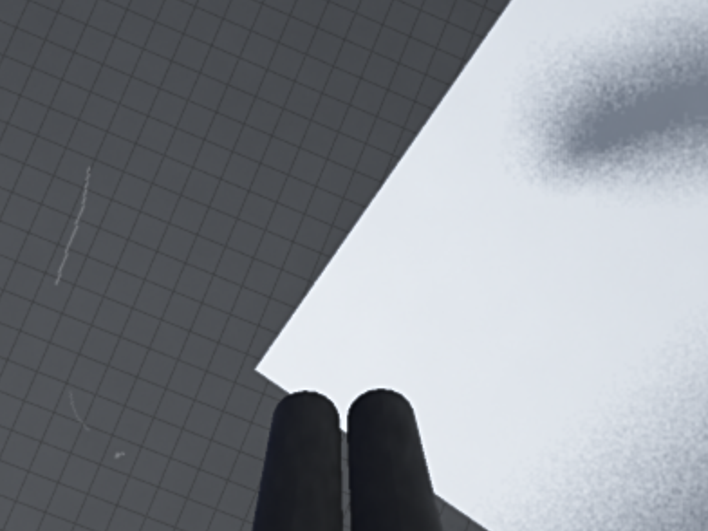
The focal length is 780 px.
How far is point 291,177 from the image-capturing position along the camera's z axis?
1.028ft

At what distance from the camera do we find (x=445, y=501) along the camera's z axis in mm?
320

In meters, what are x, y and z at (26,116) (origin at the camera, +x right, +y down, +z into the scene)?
(-0.128, -0.058, 0.300)

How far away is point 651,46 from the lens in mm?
332

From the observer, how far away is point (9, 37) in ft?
0.983

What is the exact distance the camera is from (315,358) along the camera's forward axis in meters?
0.311

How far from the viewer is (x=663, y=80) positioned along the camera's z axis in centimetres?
33.2

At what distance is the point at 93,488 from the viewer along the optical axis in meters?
0.302

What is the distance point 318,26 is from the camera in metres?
0.316

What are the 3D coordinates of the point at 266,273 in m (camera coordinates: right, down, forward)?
(-0.035, 0.003, 0.312)

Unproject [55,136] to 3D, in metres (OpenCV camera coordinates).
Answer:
(-0.117, -0.051, 0.302)

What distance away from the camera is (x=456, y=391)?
1.046 feet

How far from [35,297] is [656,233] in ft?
0.828
